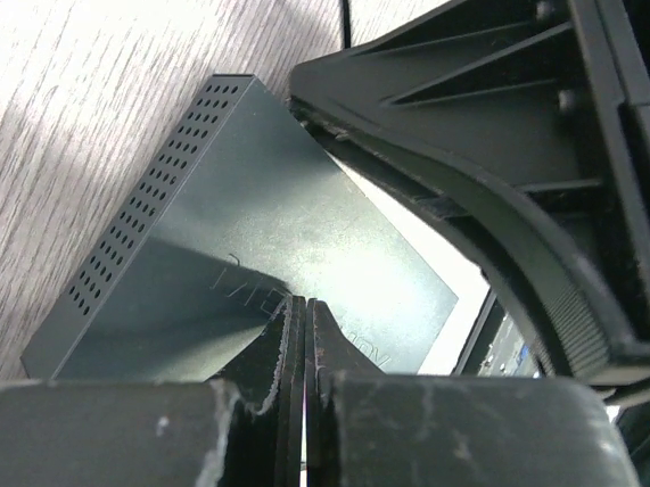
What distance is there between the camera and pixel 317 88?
13.7 centimetres

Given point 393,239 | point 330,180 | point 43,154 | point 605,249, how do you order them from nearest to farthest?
point 605,249 < point 43,154 < point 330,180 < point 393,239

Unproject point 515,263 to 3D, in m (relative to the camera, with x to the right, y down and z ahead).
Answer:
(0.049, 0.005, 0.116)

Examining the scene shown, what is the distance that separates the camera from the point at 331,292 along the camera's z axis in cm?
16.0

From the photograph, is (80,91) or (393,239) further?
(393,239)

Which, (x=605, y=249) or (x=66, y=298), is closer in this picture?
(x=605, y=249)

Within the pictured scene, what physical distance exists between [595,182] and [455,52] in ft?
0.19

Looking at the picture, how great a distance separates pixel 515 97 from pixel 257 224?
77 millimetres

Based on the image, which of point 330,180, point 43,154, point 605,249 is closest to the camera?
point 605,249

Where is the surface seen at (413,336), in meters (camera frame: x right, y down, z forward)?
(0.039, 0.041, 0.199)

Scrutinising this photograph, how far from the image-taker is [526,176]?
0.10m

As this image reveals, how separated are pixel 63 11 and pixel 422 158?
9.5cm

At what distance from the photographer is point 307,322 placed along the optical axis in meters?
0.12

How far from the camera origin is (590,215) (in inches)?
3.81

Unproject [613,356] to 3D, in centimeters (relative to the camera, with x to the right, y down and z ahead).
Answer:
(4.8, 1.9, 7.5)

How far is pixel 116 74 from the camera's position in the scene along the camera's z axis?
118mm

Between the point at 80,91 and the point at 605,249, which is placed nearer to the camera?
the point at 605,249

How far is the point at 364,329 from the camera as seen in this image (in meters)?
0.18

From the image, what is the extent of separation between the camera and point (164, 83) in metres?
0.13

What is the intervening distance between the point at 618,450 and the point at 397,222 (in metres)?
0.19

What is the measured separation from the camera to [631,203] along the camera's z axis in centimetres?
8.3

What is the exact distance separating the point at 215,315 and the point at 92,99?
67 millimetres
